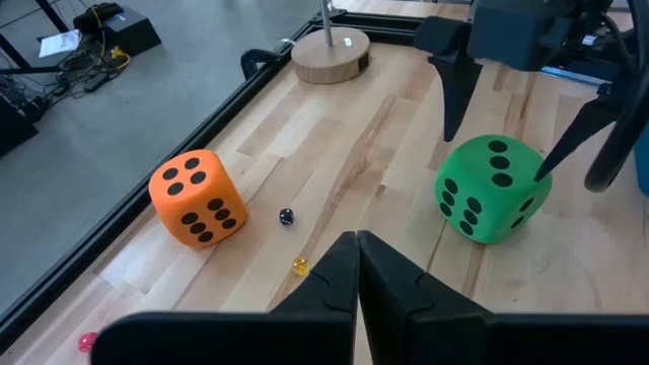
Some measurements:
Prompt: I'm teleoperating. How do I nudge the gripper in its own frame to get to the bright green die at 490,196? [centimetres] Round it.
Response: 13 cm to the right, 5 cm down and 17 cm forward

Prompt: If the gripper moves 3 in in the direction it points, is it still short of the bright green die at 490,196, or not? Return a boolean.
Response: true

